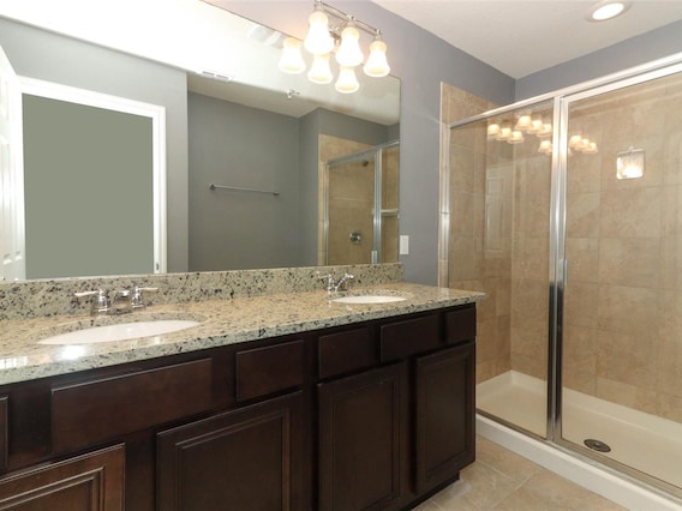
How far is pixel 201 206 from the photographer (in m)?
1.53

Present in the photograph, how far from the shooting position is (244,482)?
1018mm

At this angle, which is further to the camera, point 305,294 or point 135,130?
point 305,294

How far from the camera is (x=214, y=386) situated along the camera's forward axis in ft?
3.14

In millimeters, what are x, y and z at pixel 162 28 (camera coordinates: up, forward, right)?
(882, 1409, -688)

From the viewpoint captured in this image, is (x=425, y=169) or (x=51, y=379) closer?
(x=51, y=379)

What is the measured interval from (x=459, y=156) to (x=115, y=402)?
229cm

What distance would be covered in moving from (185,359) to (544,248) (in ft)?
8.07

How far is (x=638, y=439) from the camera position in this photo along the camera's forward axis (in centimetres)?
198

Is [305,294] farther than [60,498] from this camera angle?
Yes

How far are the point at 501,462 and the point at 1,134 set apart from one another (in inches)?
99.5

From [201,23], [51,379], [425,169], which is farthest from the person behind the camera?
[425,169]

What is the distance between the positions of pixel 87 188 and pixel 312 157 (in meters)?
0.94

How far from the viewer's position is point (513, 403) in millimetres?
2437

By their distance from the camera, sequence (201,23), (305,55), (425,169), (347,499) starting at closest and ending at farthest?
(347,499) → (201,23) → (305,55) → (425,169)

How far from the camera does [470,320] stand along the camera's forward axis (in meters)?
1.61

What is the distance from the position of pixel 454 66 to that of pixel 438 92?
0.27m

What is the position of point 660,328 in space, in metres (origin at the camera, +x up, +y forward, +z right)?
(-0.44, 2.06, 1.95)

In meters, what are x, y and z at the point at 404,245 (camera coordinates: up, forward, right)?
(0.06, 2.13, 0.39)

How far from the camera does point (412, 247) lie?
7.11 feet

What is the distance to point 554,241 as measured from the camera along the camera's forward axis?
198 centimetres

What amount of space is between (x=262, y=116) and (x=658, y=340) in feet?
8.57

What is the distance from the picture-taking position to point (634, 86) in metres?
1.71
